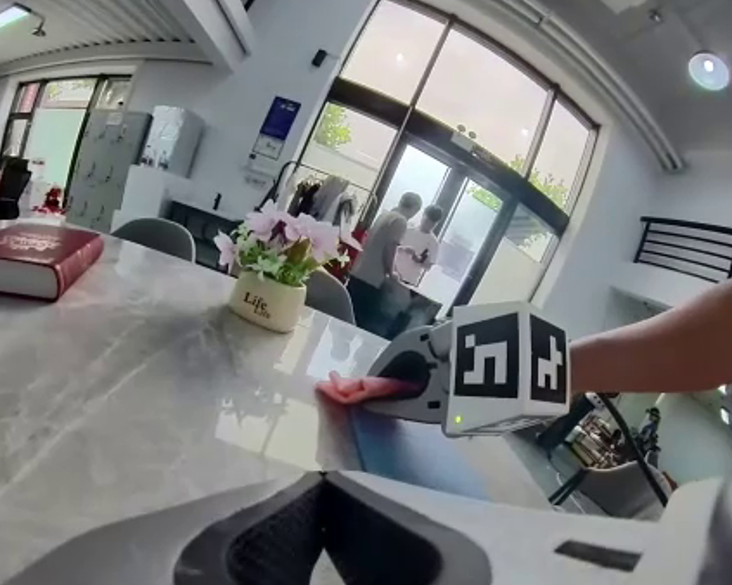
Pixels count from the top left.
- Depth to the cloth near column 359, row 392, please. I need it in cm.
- The depth is 24.3 cm.
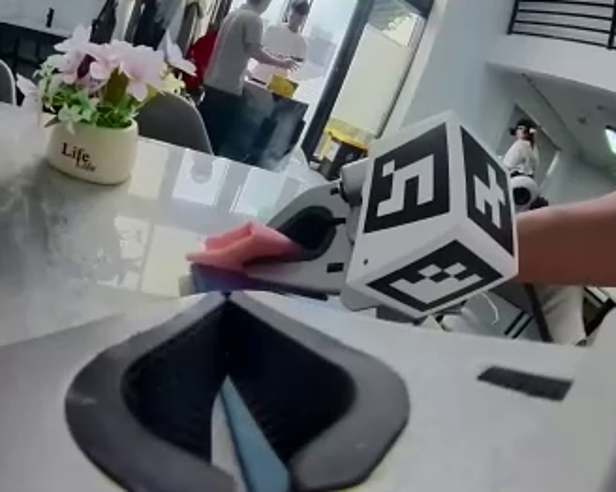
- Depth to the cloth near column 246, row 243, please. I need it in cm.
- The depth is 21.9 cm.
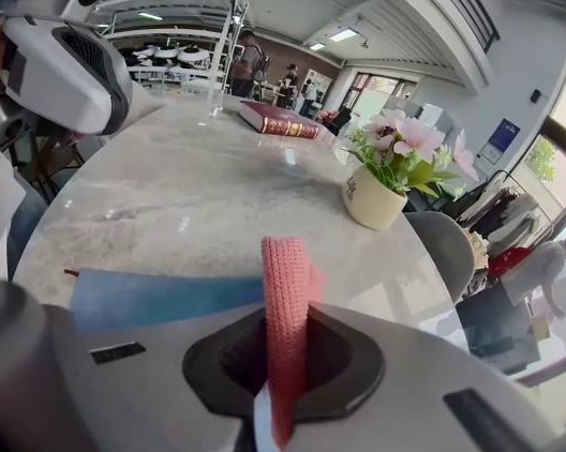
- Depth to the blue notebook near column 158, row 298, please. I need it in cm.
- The depth is 10.2 cm.
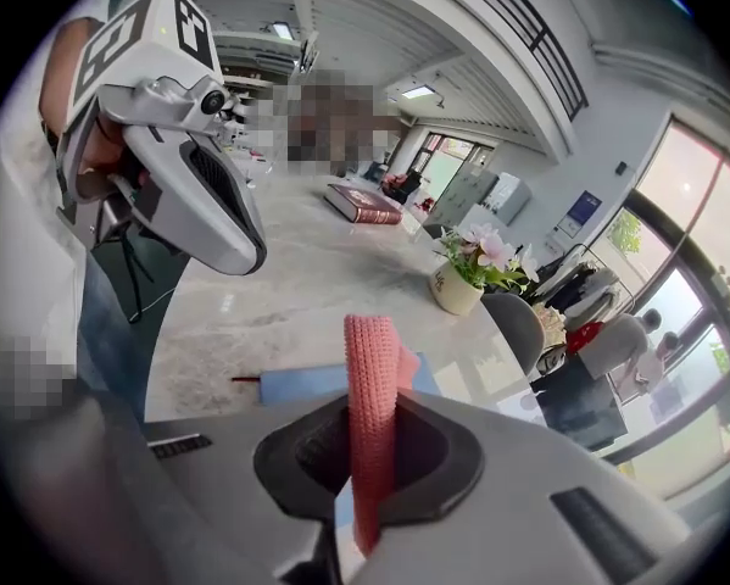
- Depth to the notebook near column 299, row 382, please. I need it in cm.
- The depth is 16.7 cm.
